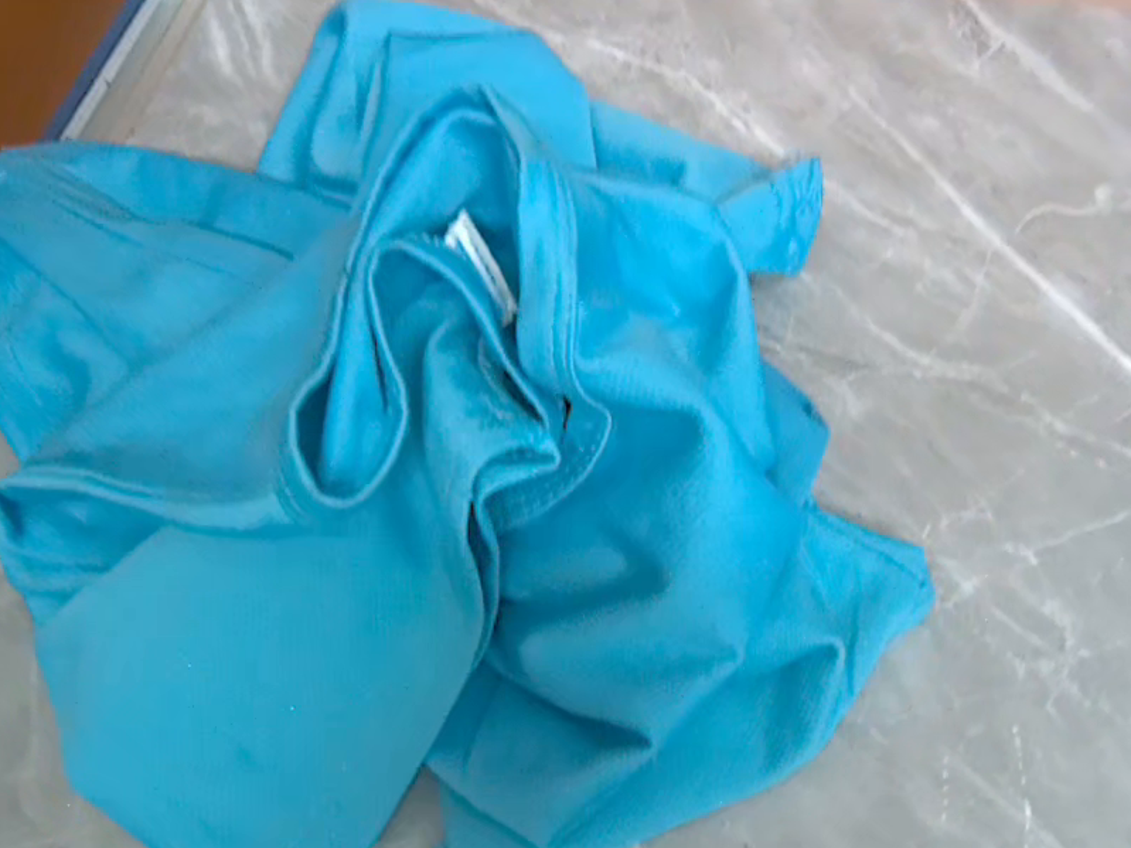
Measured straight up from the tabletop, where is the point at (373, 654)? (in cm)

3.0

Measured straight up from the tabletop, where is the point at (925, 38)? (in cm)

0.0

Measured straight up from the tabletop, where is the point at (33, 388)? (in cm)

1.7

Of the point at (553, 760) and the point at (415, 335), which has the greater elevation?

point at (415, 335)

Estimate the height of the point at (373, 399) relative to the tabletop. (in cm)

6.7

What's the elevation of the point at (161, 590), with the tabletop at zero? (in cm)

3.5

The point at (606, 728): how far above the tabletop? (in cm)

2.6

